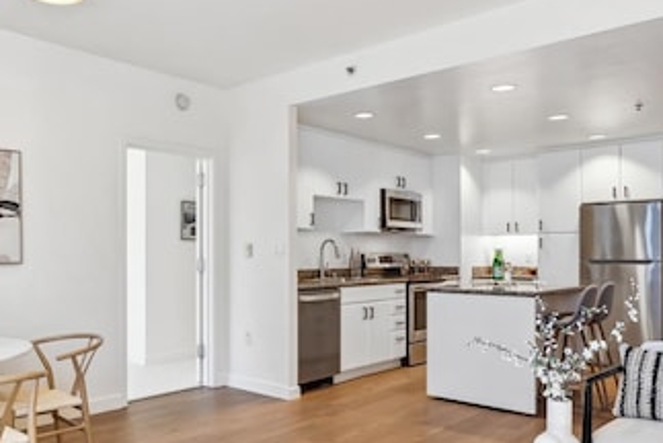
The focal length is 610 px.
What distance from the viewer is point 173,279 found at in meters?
6.46

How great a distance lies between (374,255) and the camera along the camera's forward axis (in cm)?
717

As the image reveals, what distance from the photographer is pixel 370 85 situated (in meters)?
4.45

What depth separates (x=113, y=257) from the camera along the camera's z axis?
436 cm

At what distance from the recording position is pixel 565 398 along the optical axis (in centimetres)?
173

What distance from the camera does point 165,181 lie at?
6.42 m

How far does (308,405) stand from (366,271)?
2.45 meters

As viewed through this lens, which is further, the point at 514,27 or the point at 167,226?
the point at 167,226

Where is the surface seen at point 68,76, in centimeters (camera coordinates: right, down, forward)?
(-186, -102, 420)

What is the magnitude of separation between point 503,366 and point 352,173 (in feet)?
8.89

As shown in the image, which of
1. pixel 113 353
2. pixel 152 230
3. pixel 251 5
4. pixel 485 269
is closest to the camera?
pixel 251 5

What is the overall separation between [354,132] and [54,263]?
3371mm

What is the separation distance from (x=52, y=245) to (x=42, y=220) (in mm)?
182

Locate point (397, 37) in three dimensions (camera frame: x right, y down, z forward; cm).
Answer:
(41, -121, 425)

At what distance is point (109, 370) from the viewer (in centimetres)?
431

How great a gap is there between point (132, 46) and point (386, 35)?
68.6 inches

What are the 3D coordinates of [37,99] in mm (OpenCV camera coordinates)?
(-2003, -827, 4003)

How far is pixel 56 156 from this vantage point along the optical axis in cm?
407

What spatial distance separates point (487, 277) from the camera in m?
8.04

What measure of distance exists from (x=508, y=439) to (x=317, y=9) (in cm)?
291

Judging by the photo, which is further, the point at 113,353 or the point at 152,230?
the point at 152,230

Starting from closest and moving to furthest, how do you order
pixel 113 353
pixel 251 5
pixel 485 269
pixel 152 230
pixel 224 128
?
pixel 251 5 → pixel 113 353 → pixel 224 128 → pixel 152 230 → pixel 485 269

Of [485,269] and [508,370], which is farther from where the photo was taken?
[485,269]
